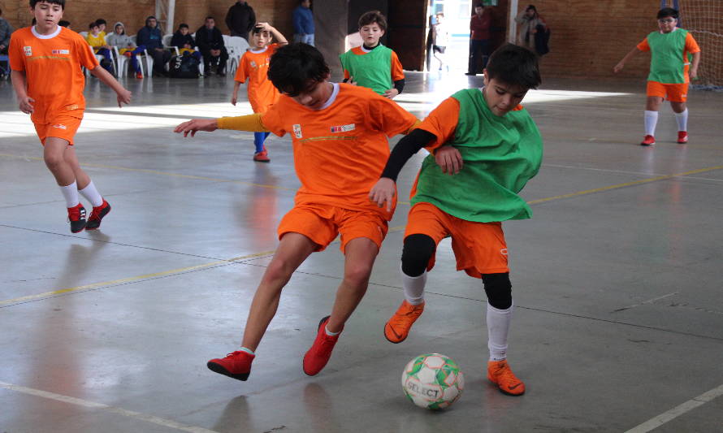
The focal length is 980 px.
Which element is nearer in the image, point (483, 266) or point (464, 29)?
point (483, 266)

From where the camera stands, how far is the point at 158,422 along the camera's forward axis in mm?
3588

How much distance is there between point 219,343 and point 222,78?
2441 cm

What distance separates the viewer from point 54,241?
6.95 metres

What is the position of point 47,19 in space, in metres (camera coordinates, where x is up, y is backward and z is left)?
(1.46, -7.26, 2.33)

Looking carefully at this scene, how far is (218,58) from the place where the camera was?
29016mm

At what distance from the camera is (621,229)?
25.4 feet

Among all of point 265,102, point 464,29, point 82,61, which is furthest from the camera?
point 464,29

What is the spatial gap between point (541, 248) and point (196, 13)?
26.8 m

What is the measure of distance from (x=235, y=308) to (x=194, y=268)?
989mm

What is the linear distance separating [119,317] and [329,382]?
4.66ft

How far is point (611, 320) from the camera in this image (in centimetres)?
515

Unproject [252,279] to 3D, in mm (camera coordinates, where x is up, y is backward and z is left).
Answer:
(-380, -5871, 656)

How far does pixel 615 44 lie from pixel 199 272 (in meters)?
29.1

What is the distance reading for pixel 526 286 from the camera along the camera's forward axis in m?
5.87

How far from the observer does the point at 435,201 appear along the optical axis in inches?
170

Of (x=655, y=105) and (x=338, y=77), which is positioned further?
(x=338, y=77)

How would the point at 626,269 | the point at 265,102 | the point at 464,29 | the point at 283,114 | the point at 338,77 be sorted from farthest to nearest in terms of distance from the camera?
the point at 464,29
the point at 338,77
the point at 265,102
the point at 626,269
the point at 283,114

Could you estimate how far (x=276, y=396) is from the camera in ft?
12.9

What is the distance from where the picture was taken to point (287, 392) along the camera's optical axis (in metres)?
3.97

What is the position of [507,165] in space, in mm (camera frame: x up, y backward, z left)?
(225, -4301, -641)

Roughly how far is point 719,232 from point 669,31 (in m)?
6.45

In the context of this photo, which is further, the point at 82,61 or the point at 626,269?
the point at 82,61
